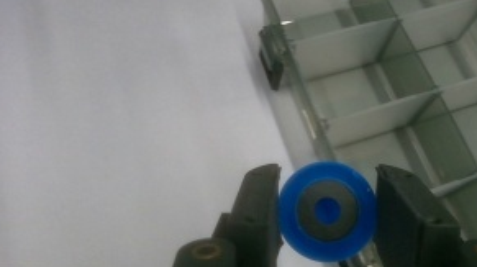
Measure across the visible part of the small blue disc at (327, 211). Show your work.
Physical size ~ 2.4 cm
Opposite edges: (327, 162), (327, 261)
Size in pixels = 261 - 162 = 99 px
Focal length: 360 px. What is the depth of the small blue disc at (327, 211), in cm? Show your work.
Depth = focal length * physical size / size in pixels = 360 * 2.4 / 99 = 8.7 cm
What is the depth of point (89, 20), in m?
0.227
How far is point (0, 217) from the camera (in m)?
0.184
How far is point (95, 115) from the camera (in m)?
0.207
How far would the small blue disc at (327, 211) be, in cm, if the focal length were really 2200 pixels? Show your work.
Depth = focal length * physical size / size in pixels = 2200 * 2.4 / 99 = 53.3 cm
